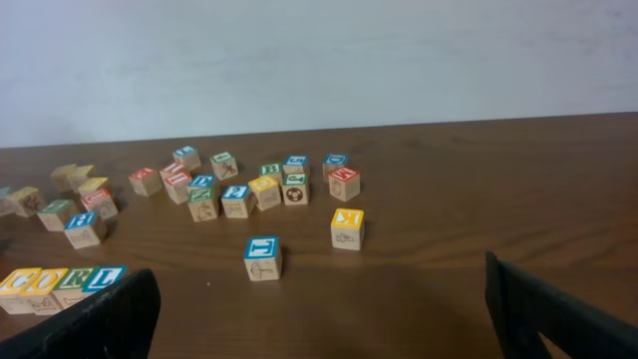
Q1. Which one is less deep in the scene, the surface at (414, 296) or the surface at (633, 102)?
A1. surface at (414, 296)

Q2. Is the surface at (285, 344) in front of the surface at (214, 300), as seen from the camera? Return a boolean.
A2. true

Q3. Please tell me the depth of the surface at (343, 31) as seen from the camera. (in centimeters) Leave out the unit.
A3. 53.1

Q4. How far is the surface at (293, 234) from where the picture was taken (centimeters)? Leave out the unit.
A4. 37.0

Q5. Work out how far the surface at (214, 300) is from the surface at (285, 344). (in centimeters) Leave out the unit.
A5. 8.5

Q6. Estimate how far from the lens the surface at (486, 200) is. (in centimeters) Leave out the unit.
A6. 38.6

